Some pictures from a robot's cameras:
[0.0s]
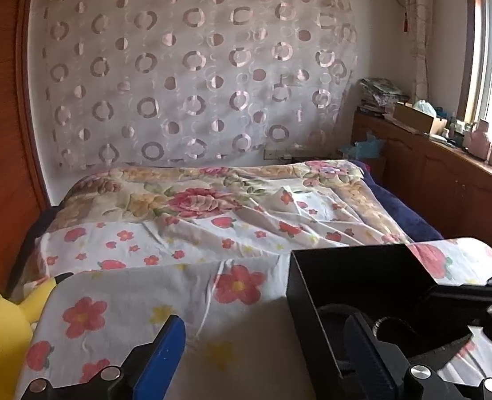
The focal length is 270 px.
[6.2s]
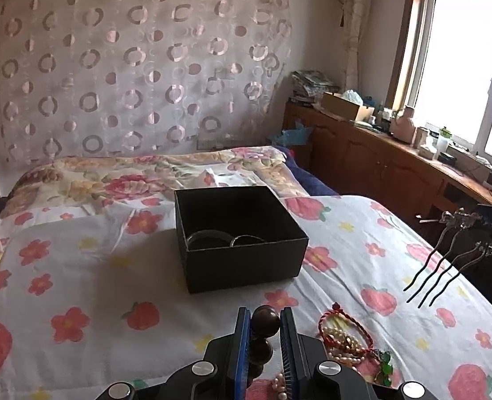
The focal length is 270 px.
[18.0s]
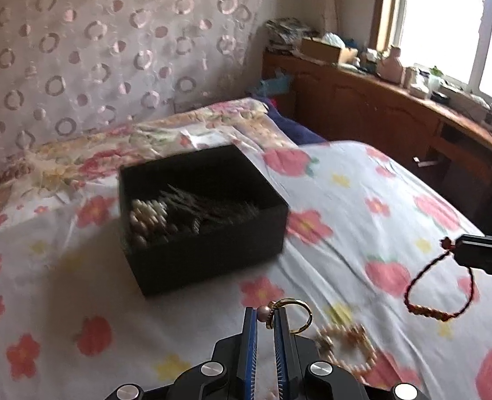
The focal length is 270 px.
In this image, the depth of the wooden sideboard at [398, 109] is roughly 4 ft.
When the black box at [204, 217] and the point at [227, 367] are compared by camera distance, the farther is the black box at [204, 217].
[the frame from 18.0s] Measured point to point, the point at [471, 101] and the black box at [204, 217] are 5 ft apart.
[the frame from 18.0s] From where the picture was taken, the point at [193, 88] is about 6 ft away.
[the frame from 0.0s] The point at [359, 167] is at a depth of 4 ft.
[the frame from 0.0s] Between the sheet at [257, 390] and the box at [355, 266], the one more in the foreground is the sheet.
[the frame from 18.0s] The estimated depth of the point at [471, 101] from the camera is 4 ft.
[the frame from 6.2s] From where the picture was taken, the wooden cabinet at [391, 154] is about 5 ft away.
